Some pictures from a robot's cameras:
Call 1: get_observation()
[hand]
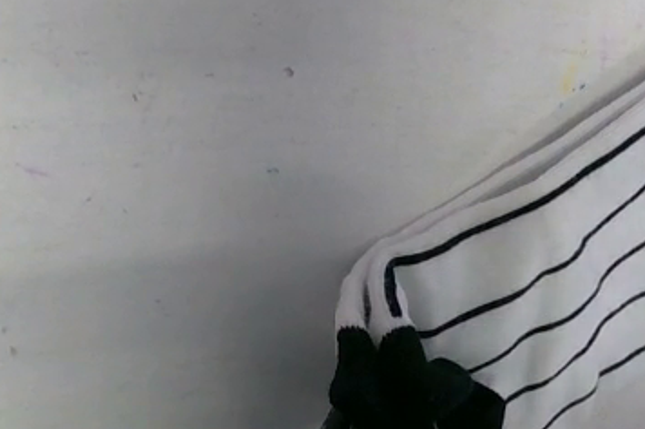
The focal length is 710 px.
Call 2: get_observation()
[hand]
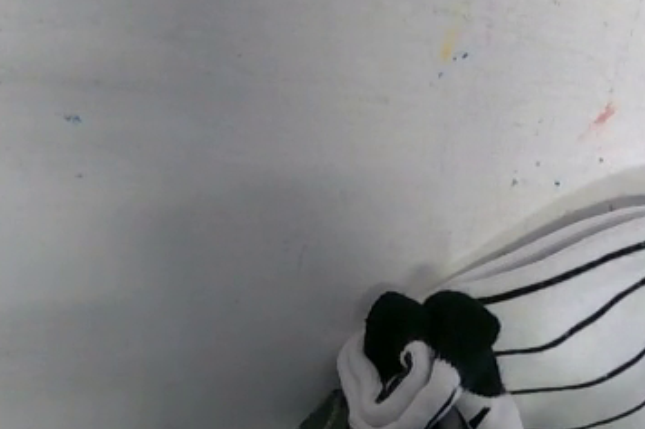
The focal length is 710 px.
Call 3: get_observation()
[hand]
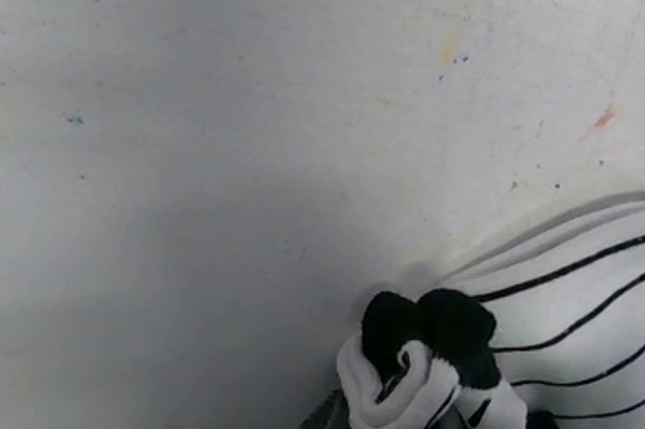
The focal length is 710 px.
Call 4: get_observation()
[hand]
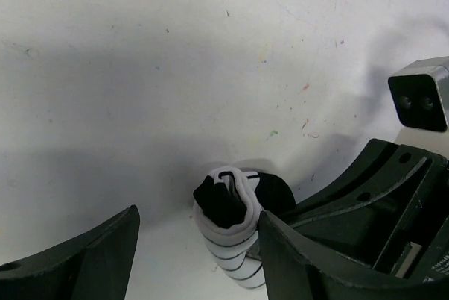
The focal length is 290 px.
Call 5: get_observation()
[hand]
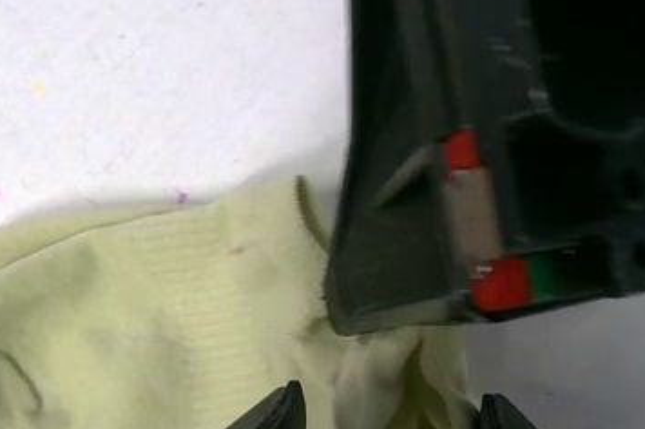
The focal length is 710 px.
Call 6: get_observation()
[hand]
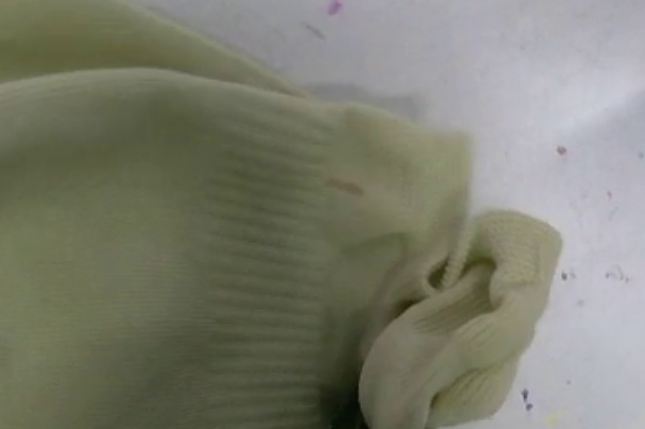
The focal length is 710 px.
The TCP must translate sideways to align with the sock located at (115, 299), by 4.4 centimetres to the left.
